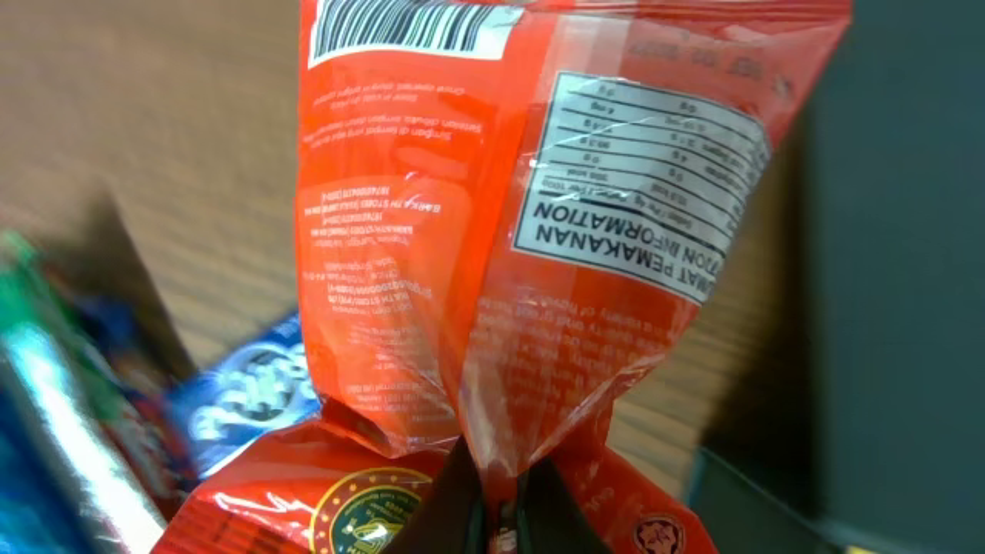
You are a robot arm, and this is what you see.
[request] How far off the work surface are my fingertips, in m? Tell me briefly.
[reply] I'd estimate 0.115 meters.
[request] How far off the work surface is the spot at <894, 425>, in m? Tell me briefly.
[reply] Its height is 0.066 meters.
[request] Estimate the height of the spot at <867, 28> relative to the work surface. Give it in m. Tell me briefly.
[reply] Its height is 0.000 meters.
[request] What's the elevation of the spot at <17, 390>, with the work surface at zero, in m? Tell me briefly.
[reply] It's 0.040 meters up.
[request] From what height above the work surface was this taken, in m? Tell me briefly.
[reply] The camera is at 0.210 meters.
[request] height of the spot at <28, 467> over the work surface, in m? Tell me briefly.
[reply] It's 0.040 meters up.
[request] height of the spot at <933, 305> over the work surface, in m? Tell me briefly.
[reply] It's 0.045 meters up.
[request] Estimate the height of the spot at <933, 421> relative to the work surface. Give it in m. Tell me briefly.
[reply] It's 0.064 meters up.
